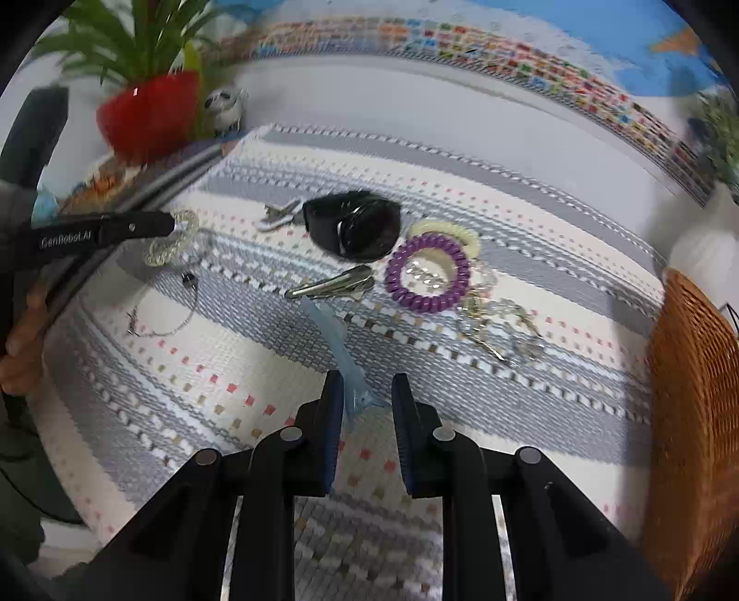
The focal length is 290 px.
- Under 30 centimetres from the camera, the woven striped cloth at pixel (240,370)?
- Yes
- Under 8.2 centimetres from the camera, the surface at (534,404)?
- No
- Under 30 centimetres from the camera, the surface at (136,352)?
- Yes
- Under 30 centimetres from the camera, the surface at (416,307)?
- Yes
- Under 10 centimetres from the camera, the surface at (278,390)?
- No
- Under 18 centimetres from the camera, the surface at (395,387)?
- Yes
